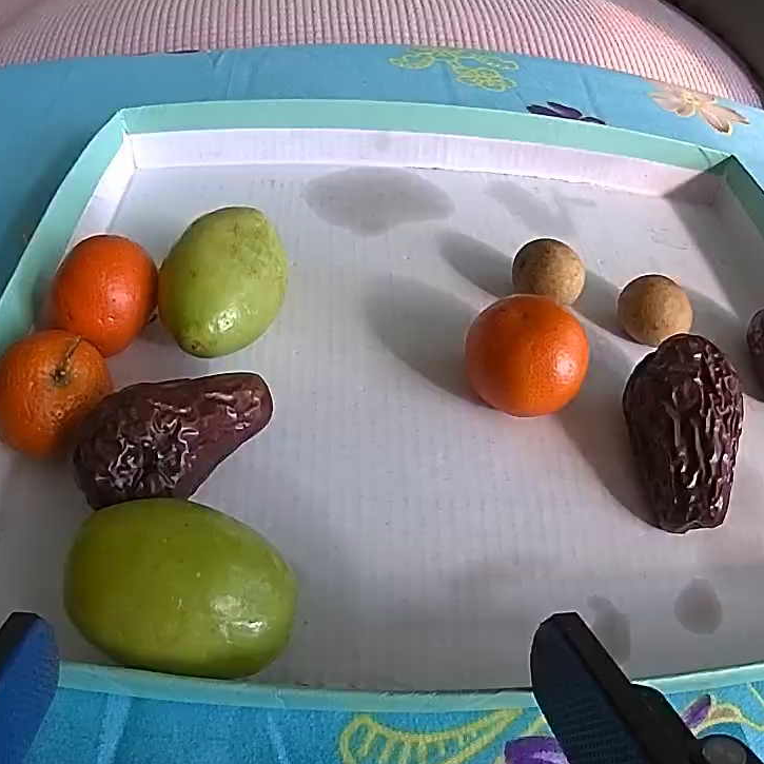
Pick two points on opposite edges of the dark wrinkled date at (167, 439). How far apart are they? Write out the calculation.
Actual span: about 5.2 cm
Opposite edges: (70, 453), (265, 427)
Span in pixels = sqrt((265 - 70)^2 + (453 - 427)^2) = 197 px
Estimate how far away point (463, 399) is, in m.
0.19
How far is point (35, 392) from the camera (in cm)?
16.2
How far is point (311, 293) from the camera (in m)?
0.22
